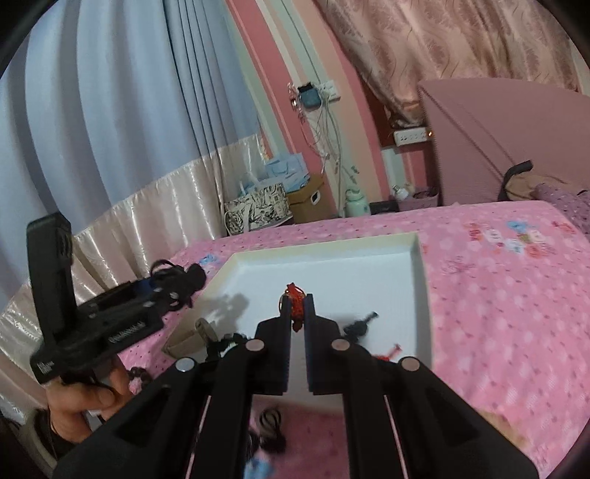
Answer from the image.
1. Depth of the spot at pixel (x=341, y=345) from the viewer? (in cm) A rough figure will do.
7cm.
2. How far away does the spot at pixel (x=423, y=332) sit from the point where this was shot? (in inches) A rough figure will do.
7in.
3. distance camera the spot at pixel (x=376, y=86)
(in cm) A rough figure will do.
72cm.
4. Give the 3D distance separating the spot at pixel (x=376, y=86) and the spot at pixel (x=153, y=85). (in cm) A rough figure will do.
82cm.
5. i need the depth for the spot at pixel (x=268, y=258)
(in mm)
403mm.
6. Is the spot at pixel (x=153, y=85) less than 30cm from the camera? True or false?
False.
